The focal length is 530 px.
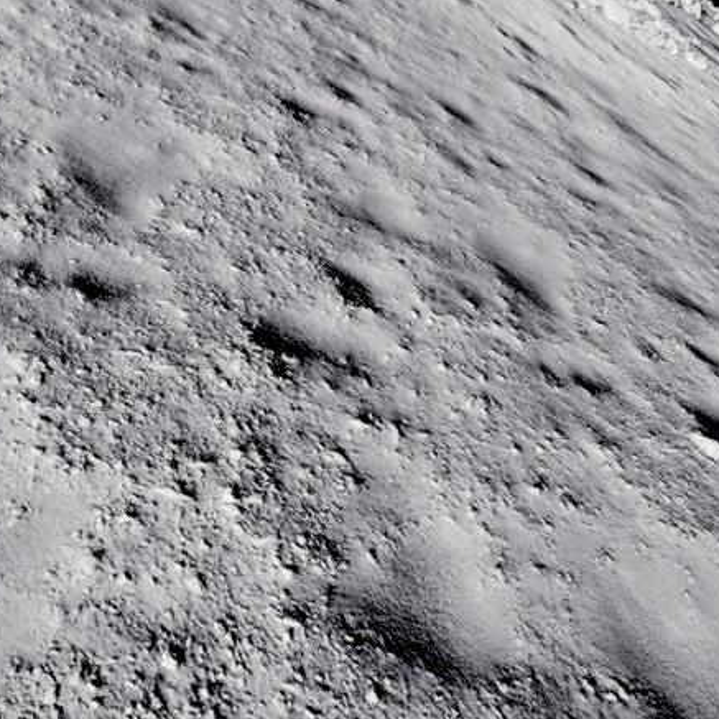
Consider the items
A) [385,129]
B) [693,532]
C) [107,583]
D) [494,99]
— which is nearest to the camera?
[107,583]

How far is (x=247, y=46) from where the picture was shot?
776 centimetres

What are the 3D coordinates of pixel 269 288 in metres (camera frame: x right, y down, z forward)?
(-0.74, -0.55, 4.42)

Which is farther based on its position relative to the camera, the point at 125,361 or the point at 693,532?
the point at 693,532

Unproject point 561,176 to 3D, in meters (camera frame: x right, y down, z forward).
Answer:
(3.04, -2.67, 8.15)

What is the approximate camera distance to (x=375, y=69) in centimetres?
877

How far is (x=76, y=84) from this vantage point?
5.70m

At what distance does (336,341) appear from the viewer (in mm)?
4182

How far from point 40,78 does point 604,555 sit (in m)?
6.61

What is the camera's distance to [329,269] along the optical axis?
4845mm

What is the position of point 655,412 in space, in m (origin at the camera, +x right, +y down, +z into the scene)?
(2.72, 0.50, 4.74)

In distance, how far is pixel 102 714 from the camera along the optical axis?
2060mm

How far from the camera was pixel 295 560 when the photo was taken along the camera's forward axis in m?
2.77

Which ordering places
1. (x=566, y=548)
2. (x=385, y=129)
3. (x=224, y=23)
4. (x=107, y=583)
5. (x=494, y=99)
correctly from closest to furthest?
(x=107, y=583), (x=566, y=548), (x=385, y=129), (x=224, y=23), (x=494, y=99)

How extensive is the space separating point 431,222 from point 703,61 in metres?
17.3

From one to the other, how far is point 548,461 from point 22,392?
3.51 m

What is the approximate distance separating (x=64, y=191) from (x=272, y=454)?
2968 mm

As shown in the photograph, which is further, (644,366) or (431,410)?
(644,366)

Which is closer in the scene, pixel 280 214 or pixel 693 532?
pixel 693 532

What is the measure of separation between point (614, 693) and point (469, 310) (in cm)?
330

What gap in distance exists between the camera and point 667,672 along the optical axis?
9.38 feet

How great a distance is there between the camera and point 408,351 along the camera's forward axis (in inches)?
171

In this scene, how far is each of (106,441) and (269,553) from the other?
114 cm
